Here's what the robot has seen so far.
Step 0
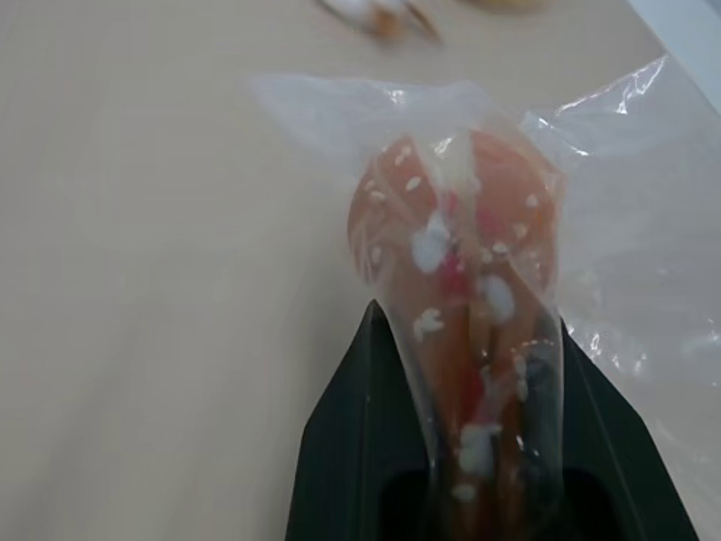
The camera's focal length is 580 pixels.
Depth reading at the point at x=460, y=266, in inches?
2.8 inches.
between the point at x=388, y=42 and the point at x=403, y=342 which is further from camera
The point at x=388, y=42.
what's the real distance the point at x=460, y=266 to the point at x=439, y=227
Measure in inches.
0.3 inches.
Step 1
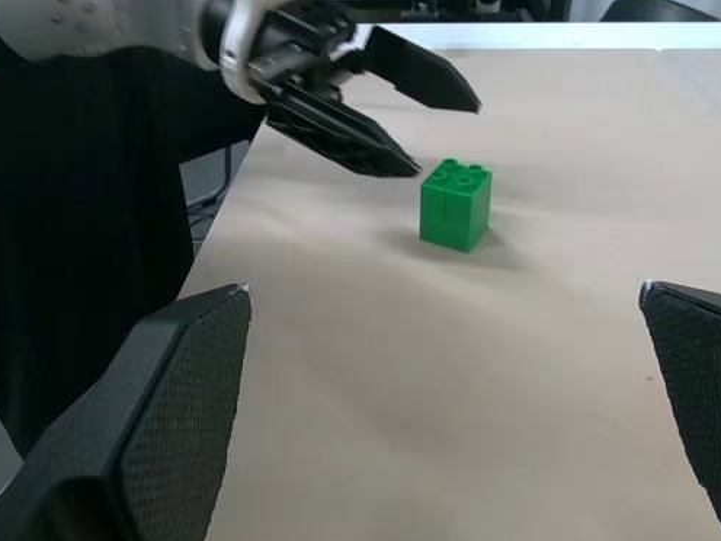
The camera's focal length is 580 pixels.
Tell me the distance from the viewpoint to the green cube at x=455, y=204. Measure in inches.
11.4 inches.
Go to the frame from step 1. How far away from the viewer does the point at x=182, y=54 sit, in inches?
11.4 inches.
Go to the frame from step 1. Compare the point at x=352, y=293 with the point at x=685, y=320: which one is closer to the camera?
The point at x=685, y=320.
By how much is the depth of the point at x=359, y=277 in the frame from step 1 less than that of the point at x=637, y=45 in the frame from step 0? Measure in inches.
5.1 inches.
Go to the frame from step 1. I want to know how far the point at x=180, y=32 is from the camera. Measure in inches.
11.0 inches.
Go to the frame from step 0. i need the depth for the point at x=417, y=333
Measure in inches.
2.7 inches.
